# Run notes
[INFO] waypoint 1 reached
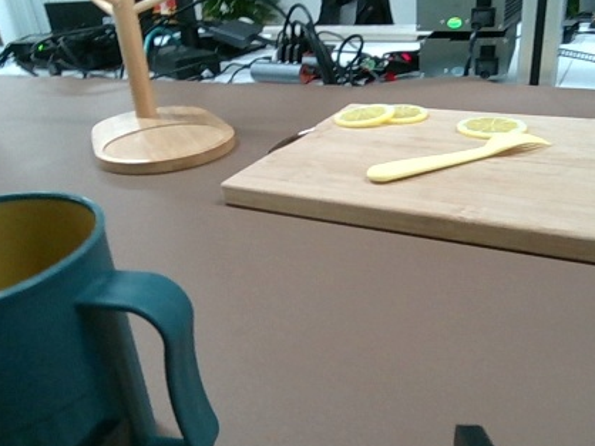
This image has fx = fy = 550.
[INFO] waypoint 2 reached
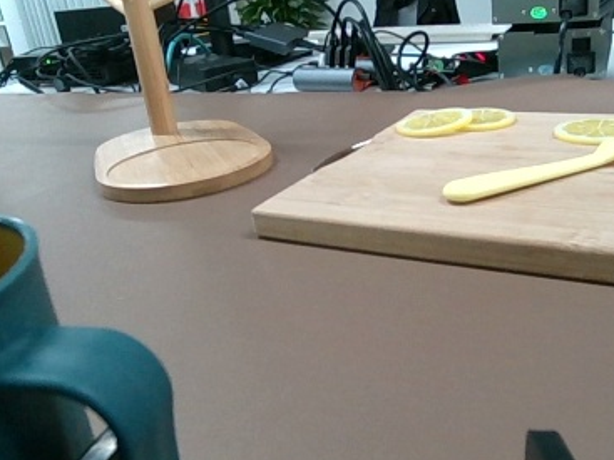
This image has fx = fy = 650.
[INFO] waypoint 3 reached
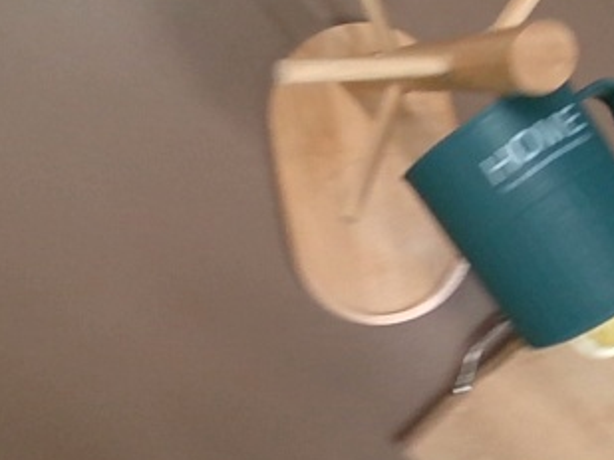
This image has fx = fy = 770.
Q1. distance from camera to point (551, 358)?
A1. 59.8 centimetres

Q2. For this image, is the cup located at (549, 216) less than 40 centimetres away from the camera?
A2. yes

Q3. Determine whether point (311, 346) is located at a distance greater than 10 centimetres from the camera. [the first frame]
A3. yes

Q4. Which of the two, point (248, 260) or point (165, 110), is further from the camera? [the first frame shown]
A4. point (165, 110)

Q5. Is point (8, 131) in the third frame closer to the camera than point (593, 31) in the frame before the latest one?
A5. yes

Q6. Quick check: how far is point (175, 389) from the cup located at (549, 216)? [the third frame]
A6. 36.8 centimetres

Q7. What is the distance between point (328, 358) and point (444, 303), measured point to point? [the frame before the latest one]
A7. 6.0 centimetres

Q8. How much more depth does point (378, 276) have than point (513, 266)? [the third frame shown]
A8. 28.8 centimetres

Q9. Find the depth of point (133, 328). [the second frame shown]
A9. 30.4 centimetres

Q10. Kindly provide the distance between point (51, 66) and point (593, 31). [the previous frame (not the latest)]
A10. 87.6 centimetres

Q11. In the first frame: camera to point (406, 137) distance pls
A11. 48.4 centimetres

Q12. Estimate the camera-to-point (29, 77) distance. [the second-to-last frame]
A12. 117.3 centimetres

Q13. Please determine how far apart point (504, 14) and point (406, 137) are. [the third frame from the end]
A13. 35.5 centimetres

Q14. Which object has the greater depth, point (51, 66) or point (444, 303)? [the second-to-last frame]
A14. point (51, 66)

